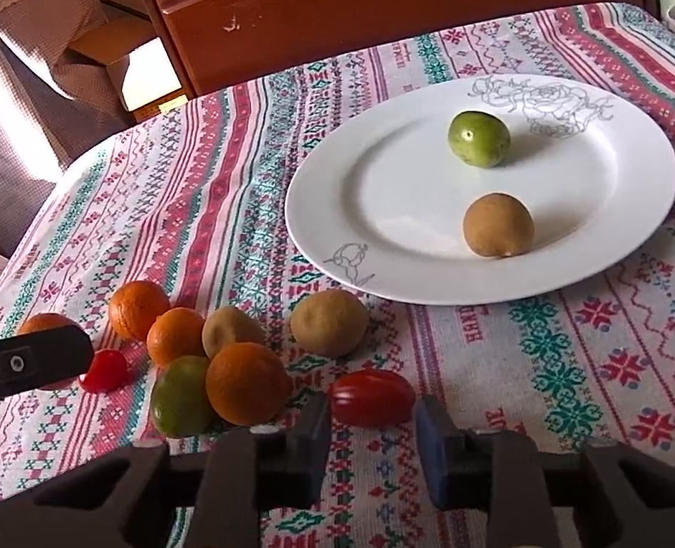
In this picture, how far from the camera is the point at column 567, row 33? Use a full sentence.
The point at column 567, row 33 has a depth from the camera of 389 millimeters.

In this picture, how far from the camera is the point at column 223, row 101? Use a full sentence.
The point at column 223, row 101 has a depth from the camera of 448 millimeters.

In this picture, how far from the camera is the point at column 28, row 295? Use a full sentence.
The point at column 28, row 295 has a depth from the camera of 339 millimeters.

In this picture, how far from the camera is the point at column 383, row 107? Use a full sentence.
The point at column 383, row 107 has a depth from the camera of 342 millimeters.

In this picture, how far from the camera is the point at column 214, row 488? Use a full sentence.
The point at column 214, row 488 has a depth from the camera of 74 millimeters.

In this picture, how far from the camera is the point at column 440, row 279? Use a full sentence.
The point at column 440, row 279 has a depth from the camera of 214 millimeters.

